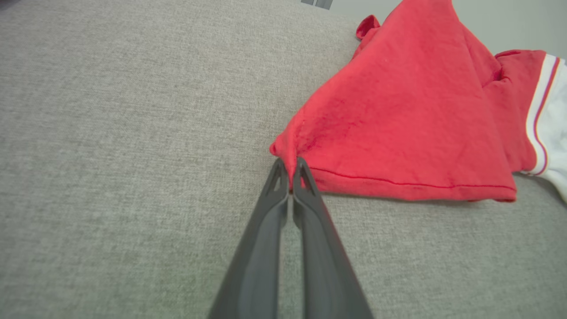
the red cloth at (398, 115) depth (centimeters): 15
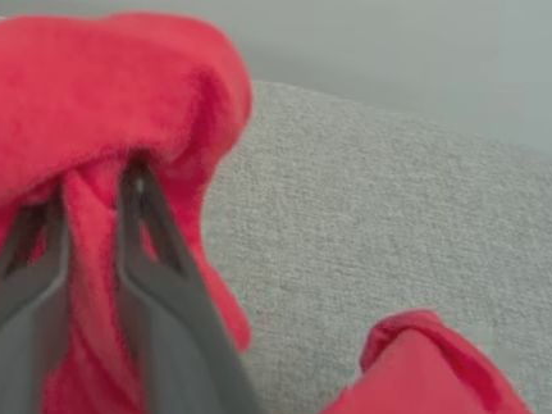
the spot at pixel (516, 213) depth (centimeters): 31
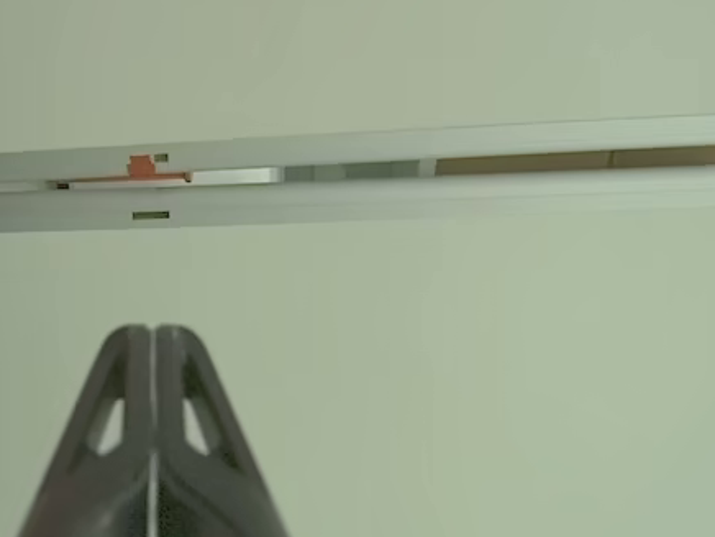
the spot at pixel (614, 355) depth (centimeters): 89
